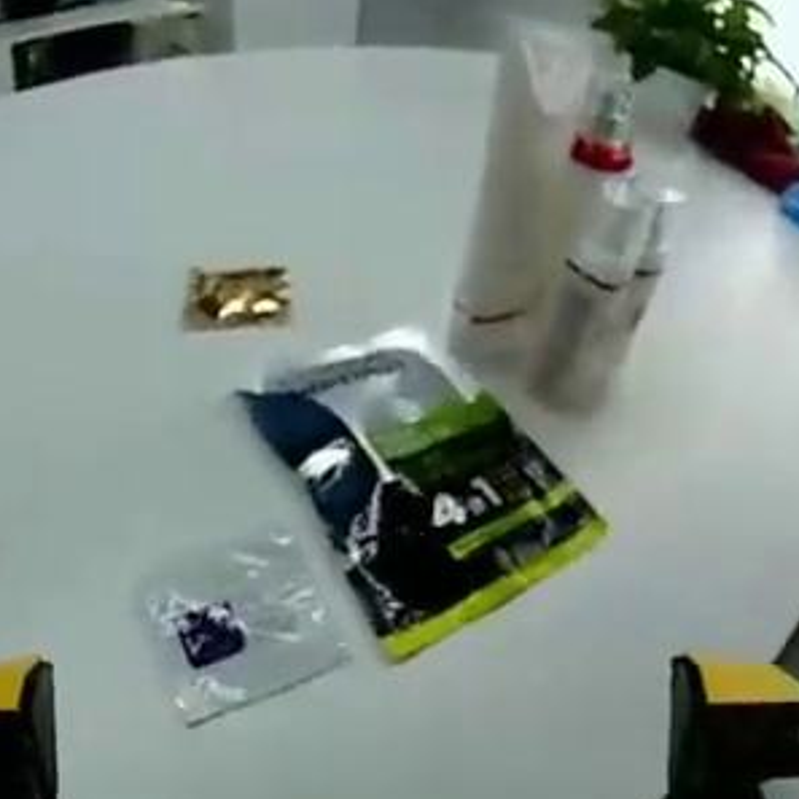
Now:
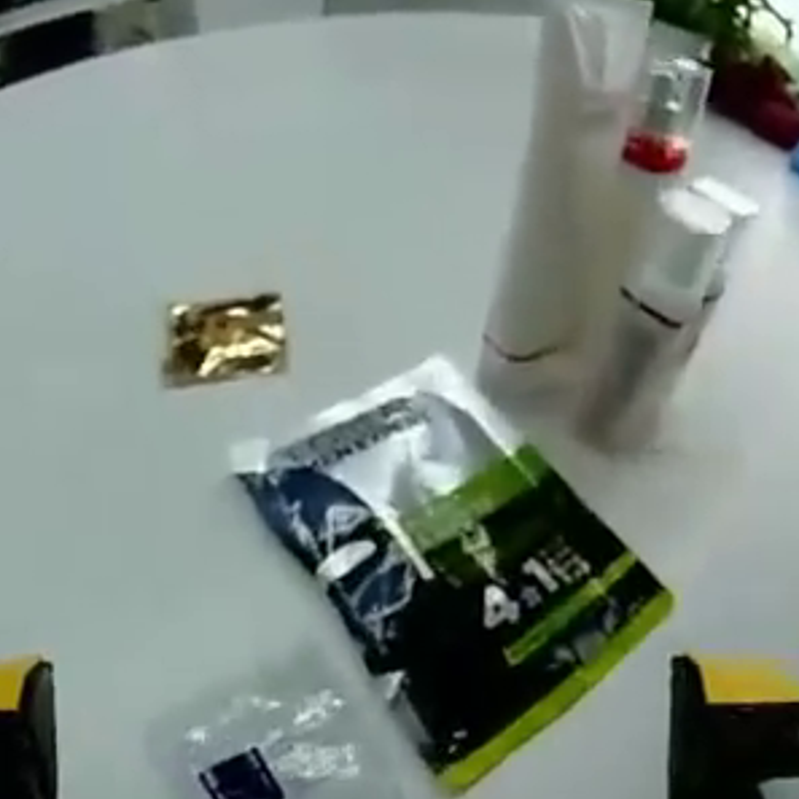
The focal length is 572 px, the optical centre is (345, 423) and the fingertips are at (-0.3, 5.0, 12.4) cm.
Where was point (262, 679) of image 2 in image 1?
[240, 549]
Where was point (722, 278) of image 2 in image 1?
[658, 257]
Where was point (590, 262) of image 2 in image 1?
[542, 242]
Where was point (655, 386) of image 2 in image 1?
[599, 350]
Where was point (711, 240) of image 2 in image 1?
[637, 215]
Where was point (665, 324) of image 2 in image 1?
[601, 288]
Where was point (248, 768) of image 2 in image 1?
[218, 616]
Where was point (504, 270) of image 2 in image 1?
[471, 245]
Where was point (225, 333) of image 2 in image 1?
[239, 293]
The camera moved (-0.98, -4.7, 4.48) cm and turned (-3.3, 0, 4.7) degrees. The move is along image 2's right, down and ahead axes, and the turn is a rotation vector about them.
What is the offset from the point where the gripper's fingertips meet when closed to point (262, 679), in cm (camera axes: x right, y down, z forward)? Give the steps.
Match in image 1: (240, 549)
Lens distortion: too large to triangulate
Estimated depth ≈ 18.0 cm
Right of the camera ≈ -2.9 cm
Down from the camera ≈ 8.7 cm
From the fingertips = (right, down, depth) - fingertips = (-2.9, 8.7, 18.0) - (-0.3, 5.0, 12.4) = (-2.6, 3.7, 5.6) cm
Between the fingers? no
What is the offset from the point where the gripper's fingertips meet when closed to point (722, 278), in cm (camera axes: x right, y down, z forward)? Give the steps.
Match in image 1: (658, 257)
Lens distortion: large, but it has little effect on this depth
Corrected for the turn = (658, 257) rotated by (3.3, 0, -4.7) degrees = (648, 195)
Parallax in y = 195 - 278 = -83 px
Pixels from centre = 195 - 423 = -228 px
Depth = (focal length · move down - pixels from centre · move ahead) / parallax = (572 · (-4.7) - (-228) · 4.48) / (-83) = (-2688.4 - (-1021.44)) / (-83) = -1666.96 / (-83) = 20.1 cm
Right of the camera ≈ 16.2 cm
Down from the camera ≈ -6.2 cm
From the fingertips = (right, down, depth) - fingertips = (16.2, -6.2, 20.1) - (-0.3, 5.0, 12.4) = (16.5, -11.2, 7.7) cm
Between the fingers? no
